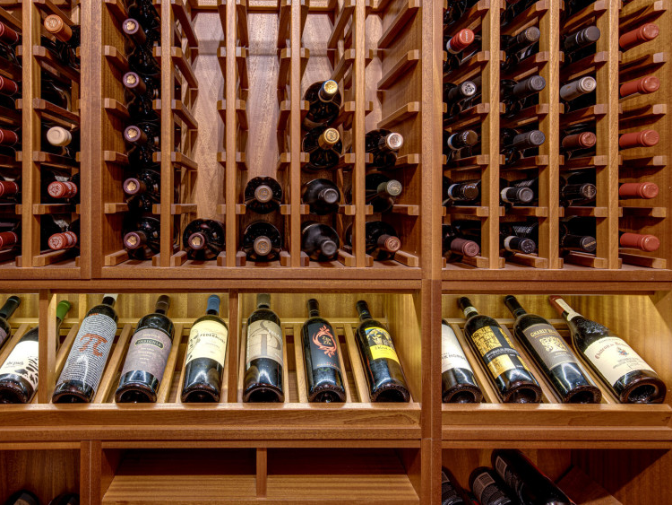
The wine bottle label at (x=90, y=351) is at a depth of 85.4 centimeters.
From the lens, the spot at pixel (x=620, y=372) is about 83.8 centimeters away.
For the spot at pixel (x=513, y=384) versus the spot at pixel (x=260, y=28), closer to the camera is the spot at pixel (x=513, y=384).
